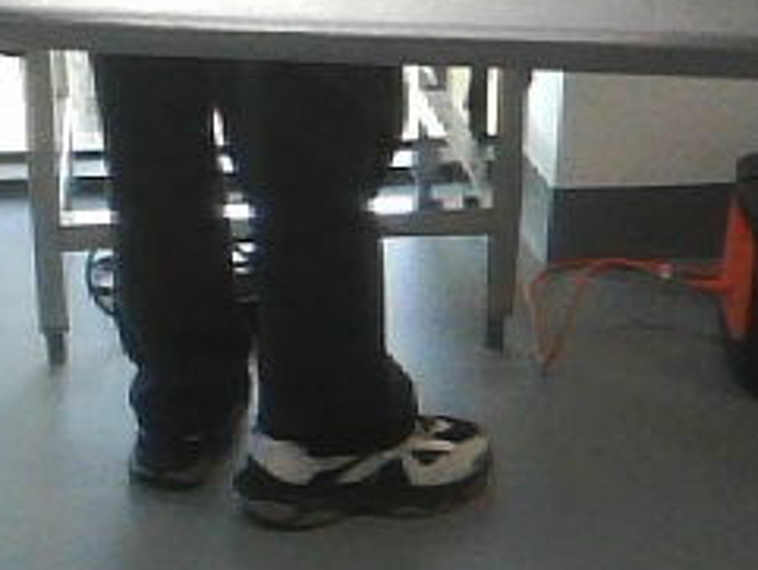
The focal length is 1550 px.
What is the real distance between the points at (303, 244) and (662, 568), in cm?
50.2
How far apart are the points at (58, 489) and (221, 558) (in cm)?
24.0
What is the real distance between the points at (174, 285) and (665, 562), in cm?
60.2
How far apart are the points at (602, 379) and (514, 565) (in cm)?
42.8
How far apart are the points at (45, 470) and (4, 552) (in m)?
0.185
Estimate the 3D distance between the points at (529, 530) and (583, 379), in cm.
34.8
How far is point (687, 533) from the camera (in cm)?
165.5
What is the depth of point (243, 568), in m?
1.636
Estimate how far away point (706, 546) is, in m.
1.619
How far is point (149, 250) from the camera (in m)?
1.732
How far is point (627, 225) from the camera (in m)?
2.279
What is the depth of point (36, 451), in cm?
185.6
